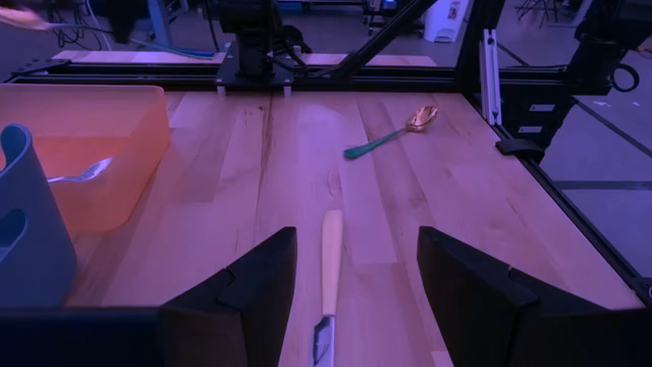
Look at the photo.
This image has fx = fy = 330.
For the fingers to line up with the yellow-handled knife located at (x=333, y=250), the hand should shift 0.6 cm left.
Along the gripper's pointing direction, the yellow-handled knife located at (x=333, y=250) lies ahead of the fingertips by 16.5 cm.
